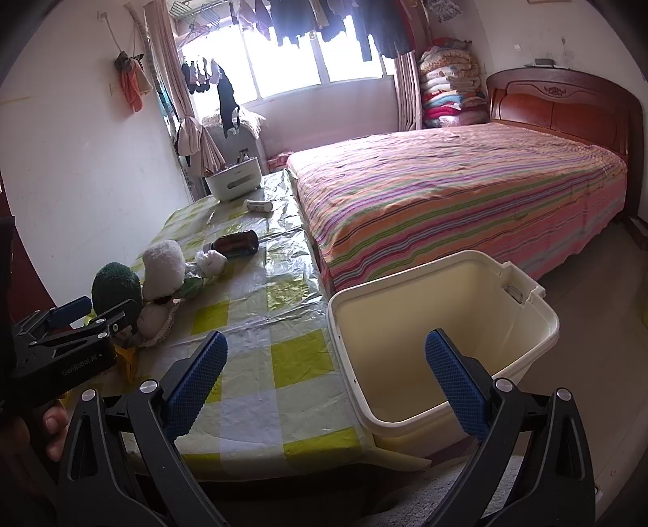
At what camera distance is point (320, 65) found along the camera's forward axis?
2.175 metres

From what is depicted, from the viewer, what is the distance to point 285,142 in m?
2.551

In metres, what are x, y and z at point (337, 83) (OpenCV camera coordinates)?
(0.134, -2.097, 2.317)

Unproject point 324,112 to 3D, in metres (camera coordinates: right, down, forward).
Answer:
(-0.015, -1.736, 2.468)

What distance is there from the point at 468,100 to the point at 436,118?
1.509 feet

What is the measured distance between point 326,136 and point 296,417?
291.7 centimetres

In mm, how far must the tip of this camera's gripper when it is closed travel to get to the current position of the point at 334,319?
134

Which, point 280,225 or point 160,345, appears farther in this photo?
point 280,225

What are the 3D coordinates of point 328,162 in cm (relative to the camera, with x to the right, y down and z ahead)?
(1.0, -43.5, 99.5)

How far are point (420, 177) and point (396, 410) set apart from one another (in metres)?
0.511

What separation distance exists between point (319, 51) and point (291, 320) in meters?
3.090

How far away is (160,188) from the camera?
1.194 m

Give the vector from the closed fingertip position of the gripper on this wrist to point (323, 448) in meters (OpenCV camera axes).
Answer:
(-0.003, 0.096, 0.016)

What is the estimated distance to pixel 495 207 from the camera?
476mm

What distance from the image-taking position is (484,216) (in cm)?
47.8

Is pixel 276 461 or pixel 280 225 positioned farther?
pixel 280 225

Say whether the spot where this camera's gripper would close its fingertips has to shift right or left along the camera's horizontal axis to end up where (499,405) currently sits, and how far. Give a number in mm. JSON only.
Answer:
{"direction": "right", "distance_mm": 53}

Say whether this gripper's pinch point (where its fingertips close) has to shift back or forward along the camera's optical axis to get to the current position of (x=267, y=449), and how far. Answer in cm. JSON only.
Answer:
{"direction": "forward", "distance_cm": 2.1}

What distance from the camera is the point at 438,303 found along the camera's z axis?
297 millimetres

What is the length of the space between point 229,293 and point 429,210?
392 millimetres

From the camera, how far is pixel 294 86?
2261 mm

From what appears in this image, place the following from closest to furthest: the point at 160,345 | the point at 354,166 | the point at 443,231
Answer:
the point at 160,345, the point at 443,231, the point at 354,166

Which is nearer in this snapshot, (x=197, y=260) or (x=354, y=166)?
(x=197, y=260)

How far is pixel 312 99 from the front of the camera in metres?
2.366

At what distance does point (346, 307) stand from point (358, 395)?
12.0 cm

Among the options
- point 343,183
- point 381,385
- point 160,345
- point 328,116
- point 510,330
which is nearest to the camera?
point 510,330

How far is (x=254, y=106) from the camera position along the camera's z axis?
2270 mm
